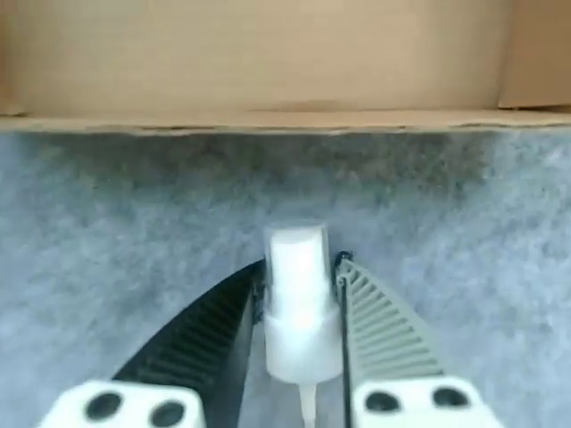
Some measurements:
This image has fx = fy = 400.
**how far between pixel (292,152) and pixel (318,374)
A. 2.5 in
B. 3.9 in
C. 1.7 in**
A

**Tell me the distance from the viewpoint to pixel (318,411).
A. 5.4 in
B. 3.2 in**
A

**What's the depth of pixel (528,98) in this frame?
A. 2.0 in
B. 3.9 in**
B

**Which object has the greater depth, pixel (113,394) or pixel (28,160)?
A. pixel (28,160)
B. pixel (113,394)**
A

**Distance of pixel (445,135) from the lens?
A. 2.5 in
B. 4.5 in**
B

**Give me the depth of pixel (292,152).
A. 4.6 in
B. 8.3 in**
A

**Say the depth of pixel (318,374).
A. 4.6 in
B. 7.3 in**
A

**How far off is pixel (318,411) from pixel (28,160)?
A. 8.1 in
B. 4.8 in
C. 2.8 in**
B

